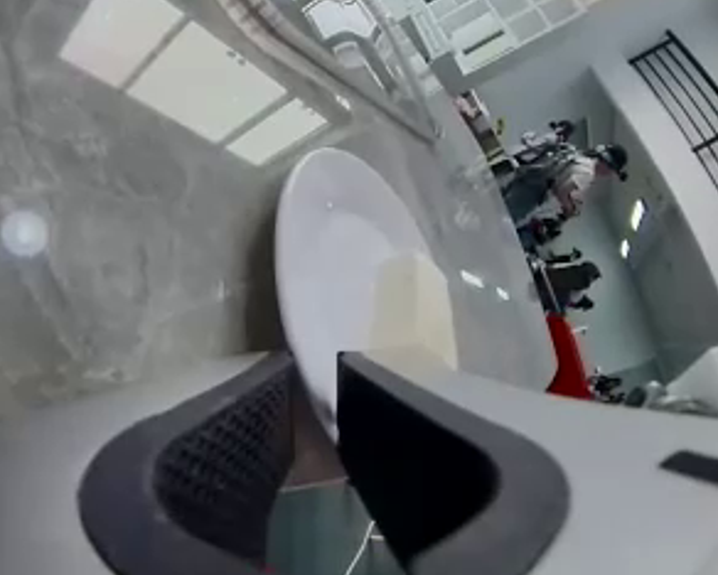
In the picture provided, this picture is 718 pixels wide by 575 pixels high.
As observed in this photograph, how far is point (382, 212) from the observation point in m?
0.210

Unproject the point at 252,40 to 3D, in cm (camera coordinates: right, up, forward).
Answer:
(-5.3, 12.3, 15.3)

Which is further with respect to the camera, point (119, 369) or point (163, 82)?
point (163, 82)

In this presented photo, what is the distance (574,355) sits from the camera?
1573 millimetres

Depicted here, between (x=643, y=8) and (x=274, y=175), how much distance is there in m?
5.721

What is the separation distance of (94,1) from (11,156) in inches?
2.63

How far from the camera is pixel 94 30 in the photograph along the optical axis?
0.078 m

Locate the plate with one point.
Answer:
(333,237)

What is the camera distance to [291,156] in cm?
16.2

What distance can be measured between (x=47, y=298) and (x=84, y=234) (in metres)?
0.018

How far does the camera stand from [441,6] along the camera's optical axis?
2808mm

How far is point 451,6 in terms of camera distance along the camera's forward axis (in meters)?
2.762

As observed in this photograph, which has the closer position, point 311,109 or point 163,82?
point 163,82

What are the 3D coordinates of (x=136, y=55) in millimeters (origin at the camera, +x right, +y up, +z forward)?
(-74, 73, 92)

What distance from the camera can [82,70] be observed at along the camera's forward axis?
0.075 meters

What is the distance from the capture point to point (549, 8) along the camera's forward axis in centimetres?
231.6

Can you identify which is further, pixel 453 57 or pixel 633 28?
pixel 633 28

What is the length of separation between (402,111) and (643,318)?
25.608ft
